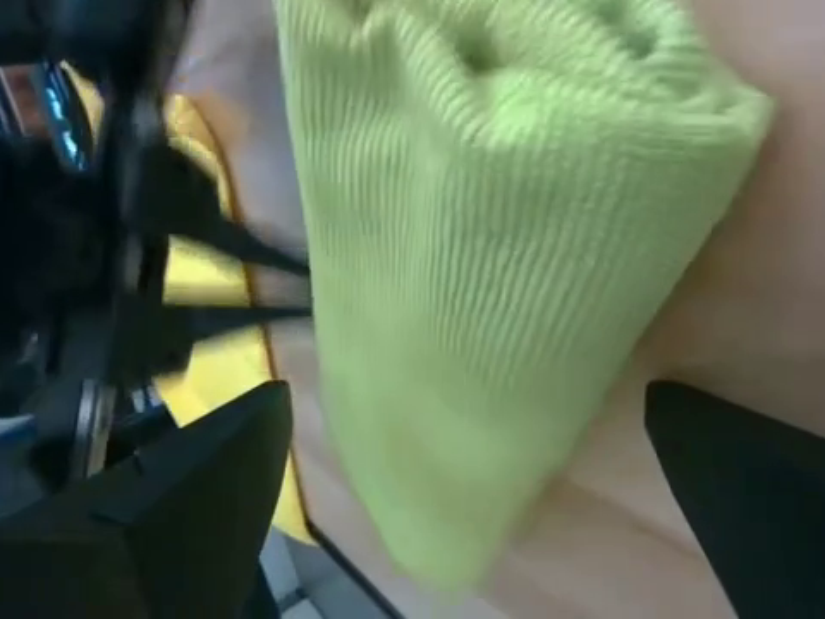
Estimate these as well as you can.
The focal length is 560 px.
Query: What's the tool-frame vertical offset between the gripper's line and the lime green towel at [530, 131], in cm? Roughly is fine. Answer in a sentence.
Result: In the gripper's frame, the lime green towel sits relative to its pointing line, up or down, at 5 centimetres up.
Query: Could you work out how far sideways the hand needs to shift to line up with the yellow cloth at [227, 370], in cm? Roughly is fine. Answer in a sentence.
Result: The lateral move that lines the hand up with the yellow cloth is 12 centimetres left.
Query: How far away does the yellow cloth sit from the point where this was shot, in cm? Roughly is fine. Answer in a sentence.
Result: The camera is separated from the yellow cloth by 30 centimetres.
